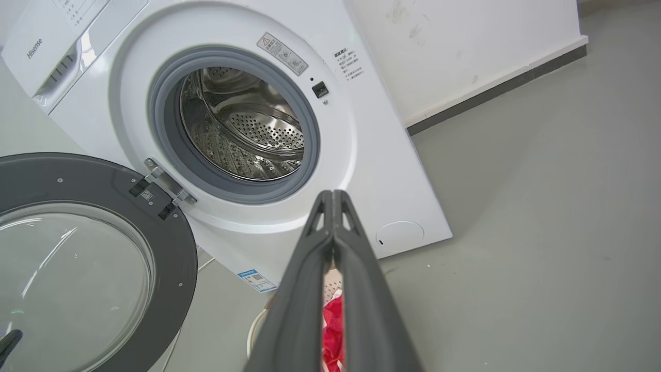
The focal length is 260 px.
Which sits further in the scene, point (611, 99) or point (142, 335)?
point (611, 99)

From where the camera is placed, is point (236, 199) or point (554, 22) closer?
point (236, 199)

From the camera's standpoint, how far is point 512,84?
93.5 centimetres

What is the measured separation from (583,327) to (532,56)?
2.938 feet

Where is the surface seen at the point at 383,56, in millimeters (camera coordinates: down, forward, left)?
(-466, 921, -204)

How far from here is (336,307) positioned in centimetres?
56.4

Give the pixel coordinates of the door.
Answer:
[165,217]

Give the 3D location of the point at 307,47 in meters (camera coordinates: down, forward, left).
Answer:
(-0.214, 0.398, 0.031)

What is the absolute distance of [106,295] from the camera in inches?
18.53

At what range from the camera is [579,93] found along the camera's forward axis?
0.758 m

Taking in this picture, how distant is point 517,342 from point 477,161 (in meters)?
0.520

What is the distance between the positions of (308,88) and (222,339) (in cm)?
83.9

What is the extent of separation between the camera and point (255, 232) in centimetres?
65.2

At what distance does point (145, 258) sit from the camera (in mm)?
515

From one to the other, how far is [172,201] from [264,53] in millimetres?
392

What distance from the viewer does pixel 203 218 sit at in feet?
2.114

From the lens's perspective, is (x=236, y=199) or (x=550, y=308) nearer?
(x=550, y=308)

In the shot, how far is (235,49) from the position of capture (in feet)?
1.351
